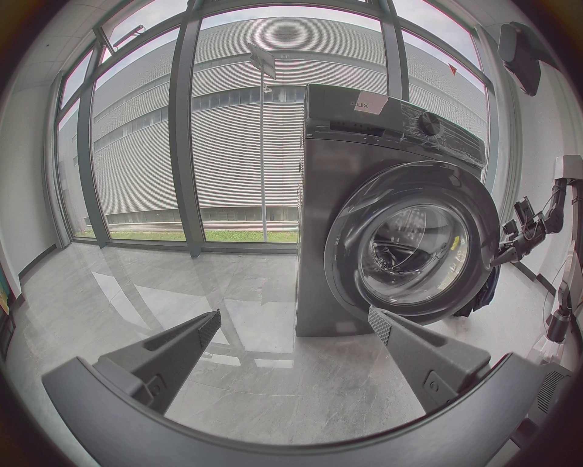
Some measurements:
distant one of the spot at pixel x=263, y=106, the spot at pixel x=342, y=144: The spot at pixel x=263, y=106.
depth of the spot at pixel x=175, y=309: 0.680 m.
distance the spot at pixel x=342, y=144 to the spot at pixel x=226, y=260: 1.105 m.
